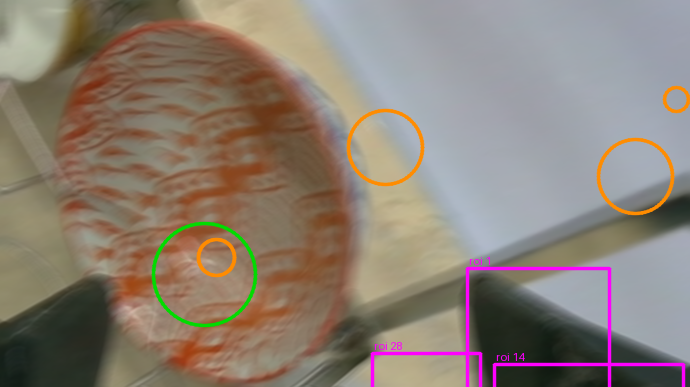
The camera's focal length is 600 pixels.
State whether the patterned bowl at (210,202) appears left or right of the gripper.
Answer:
left
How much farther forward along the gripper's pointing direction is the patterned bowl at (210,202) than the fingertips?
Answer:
2.9 inches
